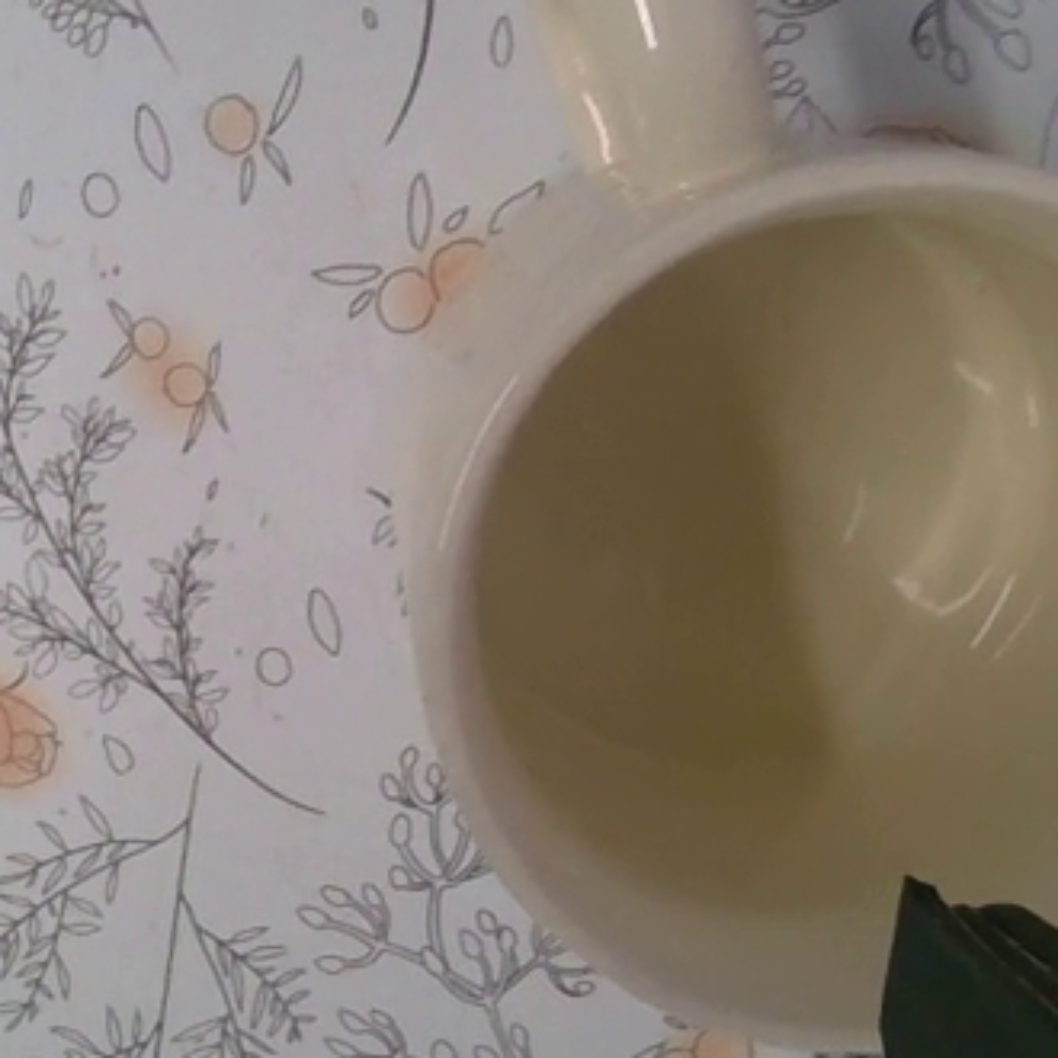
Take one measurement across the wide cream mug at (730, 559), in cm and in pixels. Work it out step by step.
Real span ≈ 8.3 cm
Edges: (491, 863), (1036, 173)
Span in the image = sqrt((1036 - 491)^2 + (863 - 173)^2) = 879 px
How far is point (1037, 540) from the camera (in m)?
0.200
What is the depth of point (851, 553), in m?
0.216
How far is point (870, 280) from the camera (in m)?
0.207
